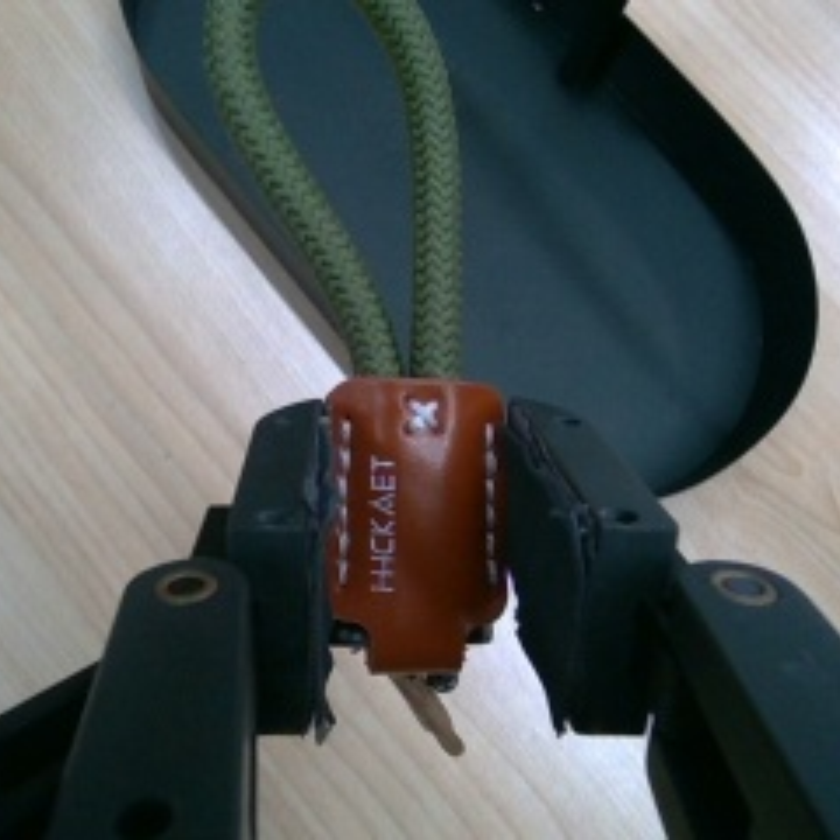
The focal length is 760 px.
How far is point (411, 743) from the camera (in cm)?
24.9
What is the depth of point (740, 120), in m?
0.305
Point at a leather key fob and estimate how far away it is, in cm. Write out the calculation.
Location: (411, 526)
Opposite edges: (416, 379), (416, 673)
Apparent size = 673 - 379 = 294 px
Actual size ≈ 3.7 cm
Depth = focal length * actual size / apparent size = 760 * 3.7 / 294 = 9.6 cm
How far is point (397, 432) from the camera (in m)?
0.097
